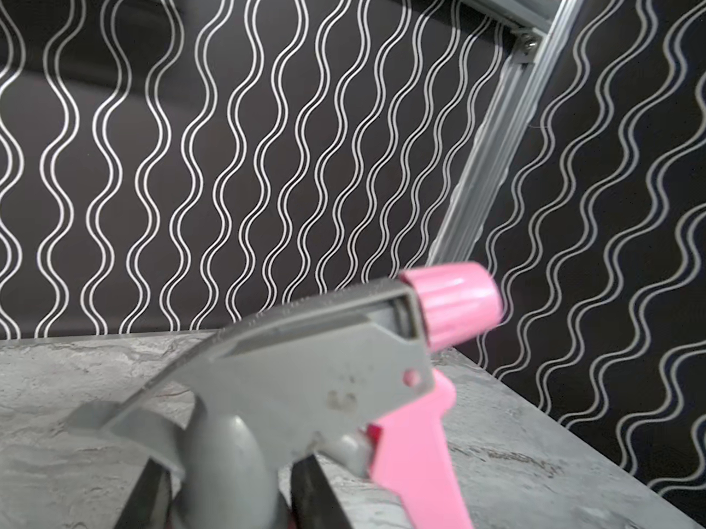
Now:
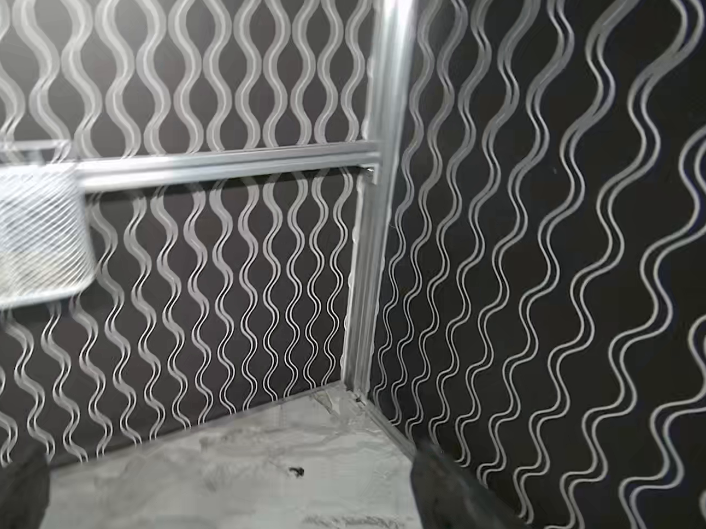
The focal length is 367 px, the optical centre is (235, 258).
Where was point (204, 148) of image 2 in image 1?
out of view
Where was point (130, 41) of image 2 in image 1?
out of view
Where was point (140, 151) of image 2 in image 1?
out of view
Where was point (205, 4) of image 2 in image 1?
out of view
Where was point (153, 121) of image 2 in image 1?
out of view
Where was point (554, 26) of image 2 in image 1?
out of view
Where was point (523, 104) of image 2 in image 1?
out of view
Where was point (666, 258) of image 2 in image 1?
out of view
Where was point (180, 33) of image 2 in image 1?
out of view
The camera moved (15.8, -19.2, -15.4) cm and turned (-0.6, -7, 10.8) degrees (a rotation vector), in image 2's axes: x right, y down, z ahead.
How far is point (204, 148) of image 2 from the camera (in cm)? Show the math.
In image 1: out of view, so can't triangulate
Depth ≈ 47.3 cm
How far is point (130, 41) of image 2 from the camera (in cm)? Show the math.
In image 1: out of view, so can't triangulate
Depth ≈ 41.0 cm
